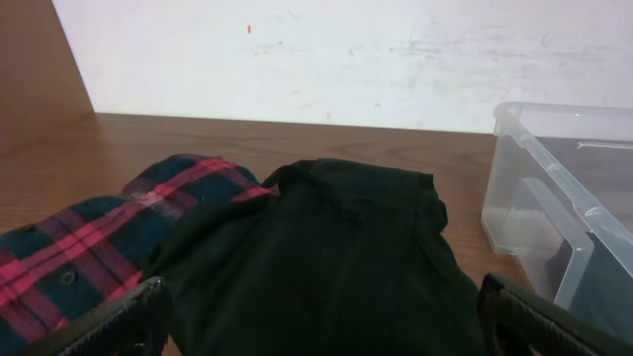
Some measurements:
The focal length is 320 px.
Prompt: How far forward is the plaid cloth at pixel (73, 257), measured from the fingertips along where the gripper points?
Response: approximately 12.9 cm

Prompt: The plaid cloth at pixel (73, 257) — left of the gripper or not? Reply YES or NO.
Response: YES

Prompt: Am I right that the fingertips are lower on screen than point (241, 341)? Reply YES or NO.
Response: NO

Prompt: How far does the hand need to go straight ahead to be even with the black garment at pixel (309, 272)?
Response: approximately 12.9 cm

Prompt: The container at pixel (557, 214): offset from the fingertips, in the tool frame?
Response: right 17.8 cm, down 5.5 cm, forward 13.0 cm

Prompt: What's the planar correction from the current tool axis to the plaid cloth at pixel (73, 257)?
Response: left 19.5 cm, down 9.6 cm

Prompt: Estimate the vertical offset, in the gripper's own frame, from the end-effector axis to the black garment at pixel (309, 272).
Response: down 11.0 cm

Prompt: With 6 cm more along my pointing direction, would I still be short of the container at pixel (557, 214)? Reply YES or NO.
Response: YES

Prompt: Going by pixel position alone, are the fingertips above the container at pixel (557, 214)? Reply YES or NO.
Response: NO

